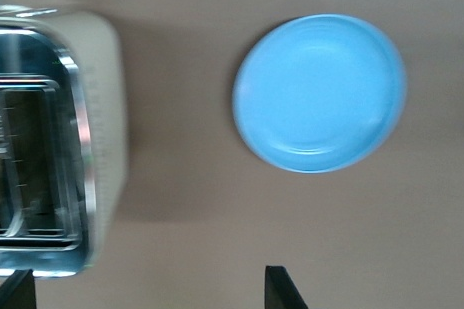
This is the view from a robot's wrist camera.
Please work out how wide the blue plate is. Answer: Just about 0.207 metres.
I want to know how far the blue plate is from the camera. Answer: Depth: 0.479 metres.
